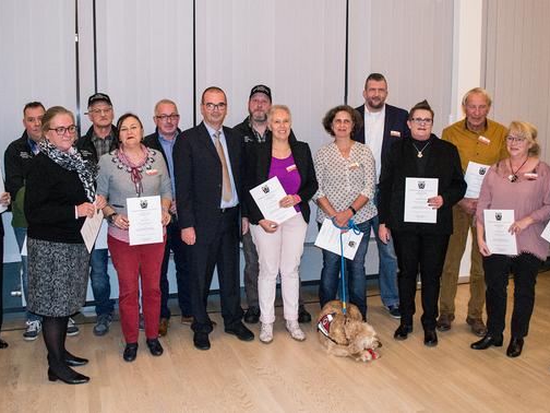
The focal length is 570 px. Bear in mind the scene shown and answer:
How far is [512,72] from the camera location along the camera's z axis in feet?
19.3

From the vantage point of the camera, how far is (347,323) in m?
3.69

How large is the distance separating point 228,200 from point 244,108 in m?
1.58

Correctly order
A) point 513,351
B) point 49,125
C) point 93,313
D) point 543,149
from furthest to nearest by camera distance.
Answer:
point 543,149
point 93,313
point 513,351
point 49,125

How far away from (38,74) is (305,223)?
8.04 ft

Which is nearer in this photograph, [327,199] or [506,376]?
[506,376]

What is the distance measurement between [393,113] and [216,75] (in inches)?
62.4

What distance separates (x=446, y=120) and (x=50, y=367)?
4238mm

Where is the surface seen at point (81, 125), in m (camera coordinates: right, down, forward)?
(-1.59, -0.67, 4.73)

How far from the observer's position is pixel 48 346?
3227mm

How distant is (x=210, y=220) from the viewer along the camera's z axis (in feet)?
12.2

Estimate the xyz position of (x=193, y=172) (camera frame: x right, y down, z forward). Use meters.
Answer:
(-0.52, -0.22, 3.70)

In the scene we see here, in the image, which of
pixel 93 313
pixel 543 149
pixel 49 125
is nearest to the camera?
pixel 49 125

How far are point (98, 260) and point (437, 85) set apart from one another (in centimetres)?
362

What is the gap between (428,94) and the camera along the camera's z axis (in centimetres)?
567

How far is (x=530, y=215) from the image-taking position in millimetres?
3513

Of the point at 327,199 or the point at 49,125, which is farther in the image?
the point at 327,199

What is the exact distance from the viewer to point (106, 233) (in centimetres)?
405

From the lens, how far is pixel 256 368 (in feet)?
11.4

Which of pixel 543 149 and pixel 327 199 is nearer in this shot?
pixel 327 199

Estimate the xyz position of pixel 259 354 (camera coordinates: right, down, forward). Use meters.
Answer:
(-0.10, 0.96, 3.72)

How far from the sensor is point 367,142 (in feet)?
14.6

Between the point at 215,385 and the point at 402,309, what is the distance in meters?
1.48
